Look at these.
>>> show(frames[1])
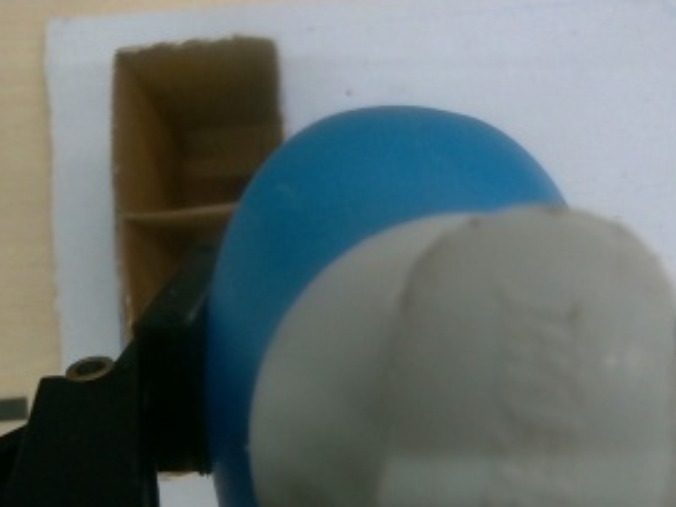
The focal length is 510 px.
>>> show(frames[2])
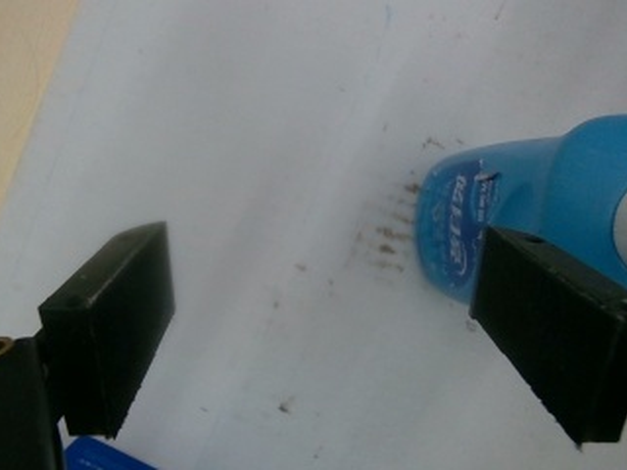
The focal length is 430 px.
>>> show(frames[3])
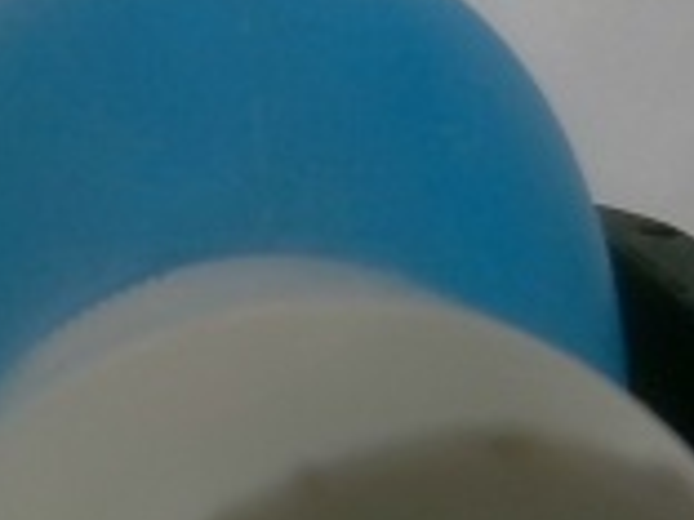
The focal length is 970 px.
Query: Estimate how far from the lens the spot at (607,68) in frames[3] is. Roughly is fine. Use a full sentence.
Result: The camera's distance to the spot at (607,68) in frames[3] comes out to 23 cm.
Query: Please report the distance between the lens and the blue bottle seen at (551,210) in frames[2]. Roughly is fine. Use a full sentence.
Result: Along the camera's viewing axis, the blue bottle seen at (551,210) in frames[2] is 14 cm out.
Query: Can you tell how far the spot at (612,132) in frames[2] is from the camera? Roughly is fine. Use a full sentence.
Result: In camera coordinates, the spot at (612,132) in frames[2] has a depth of 14 cm.
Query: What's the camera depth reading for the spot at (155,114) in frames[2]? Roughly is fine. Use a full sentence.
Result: The spot at (155,114) in frames[2] sits 29 cm from the camera.
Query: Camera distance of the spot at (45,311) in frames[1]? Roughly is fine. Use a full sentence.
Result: The range from the camera to the spot at (45,311) in frames[1] is 47 cm.
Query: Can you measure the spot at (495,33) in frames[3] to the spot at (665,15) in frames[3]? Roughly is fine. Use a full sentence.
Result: A straight line from the spot at (495,33) in frames[3] to the spot at (665,15) in frames[3] would be 4 cm long.
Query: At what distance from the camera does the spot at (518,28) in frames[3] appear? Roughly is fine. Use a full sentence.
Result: Looking through the camera, the spot at (518,28) in frames[3] is about 23 cm away.
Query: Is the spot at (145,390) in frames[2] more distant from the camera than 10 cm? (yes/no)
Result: yes
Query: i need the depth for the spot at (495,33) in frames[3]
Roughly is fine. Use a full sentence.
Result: From the look of it, the spot at (495,33) in frames[3] is 22 cm from the camera.
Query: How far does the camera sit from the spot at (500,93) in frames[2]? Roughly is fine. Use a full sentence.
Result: The spot at (500,93) in frames[2] sits 29 cm from the camera.
